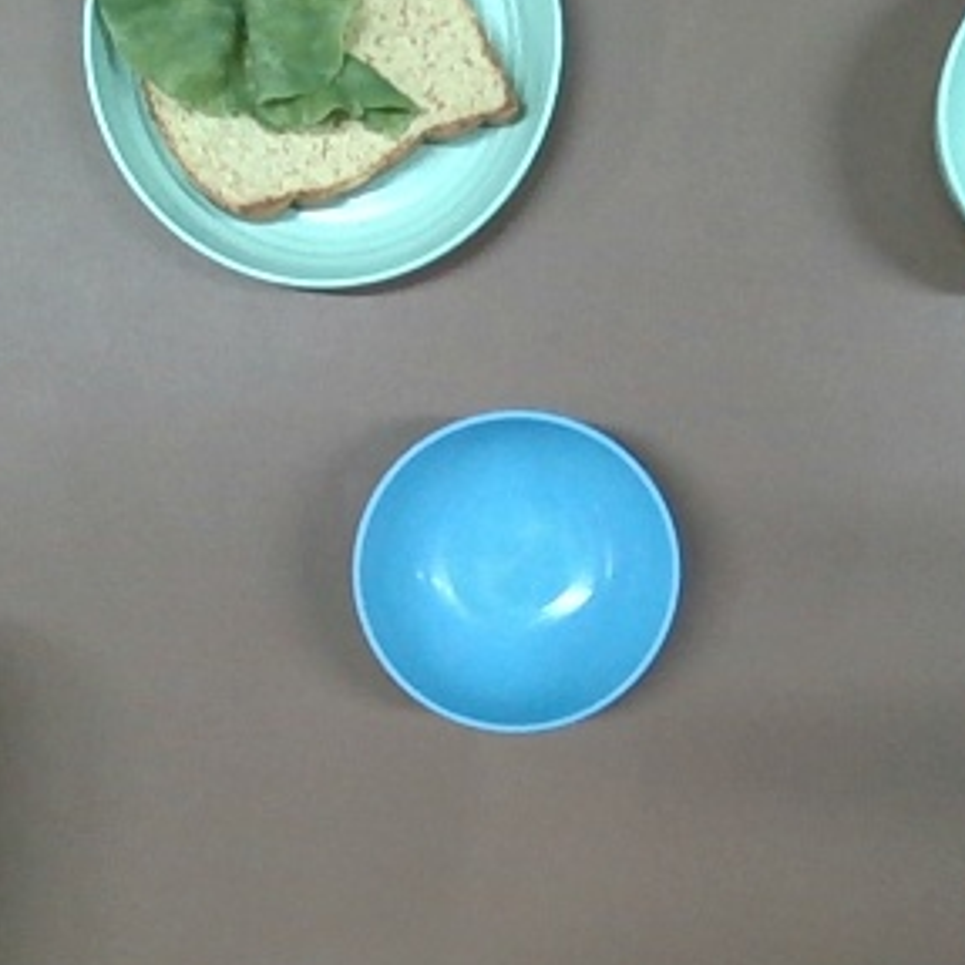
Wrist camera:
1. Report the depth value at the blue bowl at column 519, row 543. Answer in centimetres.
58.5 centimetres.
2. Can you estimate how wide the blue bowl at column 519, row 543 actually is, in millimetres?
136 millimetres.
